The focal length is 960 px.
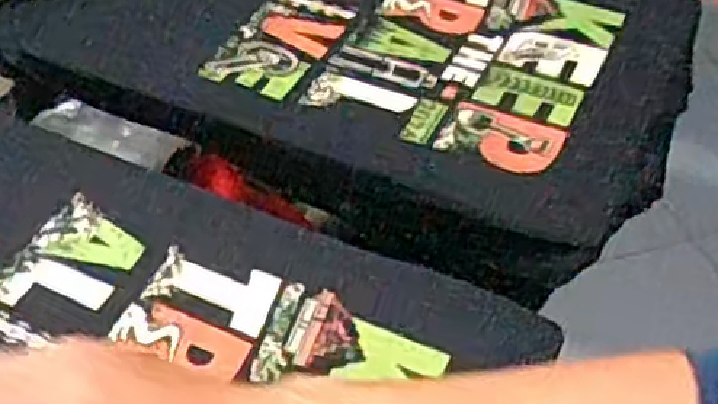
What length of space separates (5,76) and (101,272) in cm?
35.9

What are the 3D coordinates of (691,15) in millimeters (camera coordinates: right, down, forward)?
(338, -191, 1003)

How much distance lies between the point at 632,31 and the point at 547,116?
15.1cm

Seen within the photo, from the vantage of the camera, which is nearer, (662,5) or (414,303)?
(414,303)

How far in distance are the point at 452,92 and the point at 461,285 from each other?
0.677 ft

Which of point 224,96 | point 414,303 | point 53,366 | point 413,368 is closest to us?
point 53,366

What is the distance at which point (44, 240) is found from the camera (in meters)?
0.779

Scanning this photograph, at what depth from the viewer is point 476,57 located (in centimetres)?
96.4

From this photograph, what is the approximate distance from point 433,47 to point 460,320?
0.994 feet

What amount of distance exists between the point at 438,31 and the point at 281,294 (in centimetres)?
39.1

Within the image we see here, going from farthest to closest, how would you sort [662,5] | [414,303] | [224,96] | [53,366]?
[662,5]
[224,96]
[414,303]
[53,366]

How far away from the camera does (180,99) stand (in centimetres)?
94.0

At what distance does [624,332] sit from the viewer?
88.5 centimetres

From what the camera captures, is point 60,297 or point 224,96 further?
point 224,96

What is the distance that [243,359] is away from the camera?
2.363 feet

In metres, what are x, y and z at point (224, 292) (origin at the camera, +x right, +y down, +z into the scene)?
(-0.106, 0.071, 0.750)

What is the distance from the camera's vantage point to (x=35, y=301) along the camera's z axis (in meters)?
0.732

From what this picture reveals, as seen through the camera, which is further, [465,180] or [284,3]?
[284,3]

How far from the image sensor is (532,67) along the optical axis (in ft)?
3.142

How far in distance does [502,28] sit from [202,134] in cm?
33.0

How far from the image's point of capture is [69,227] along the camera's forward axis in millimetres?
790

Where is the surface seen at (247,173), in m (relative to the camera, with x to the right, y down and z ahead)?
(-0.107, -0.027, 0.923)

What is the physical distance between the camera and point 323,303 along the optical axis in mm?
737
